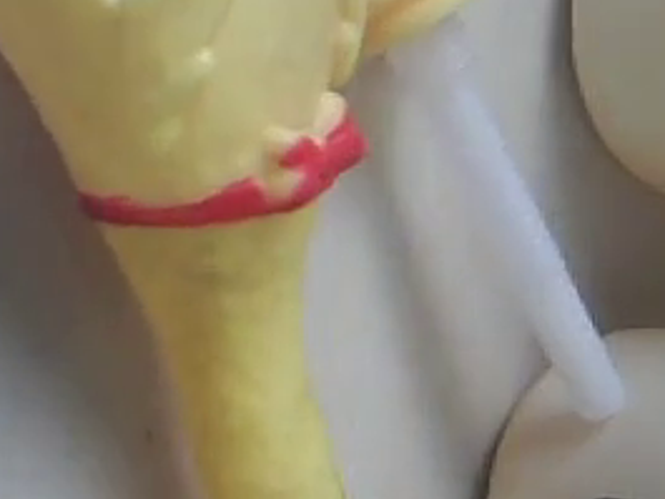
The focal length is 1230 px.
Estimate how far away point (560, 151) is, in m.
0.319
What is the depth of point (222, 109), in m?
0.189
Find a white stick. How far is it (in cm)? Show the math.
Location: (432, 66)
Edge pixels: (422, 42), (594, 421)
Apparent size = √((594 − 422)² + (421 − 42)²) = 416 px
Actual size ≈ 9.4 cm
Depth = focal length × actual size / apparent size = 1230 × 9.4 / 416 = 27.8 cm
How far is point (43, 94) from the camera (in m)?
0.194
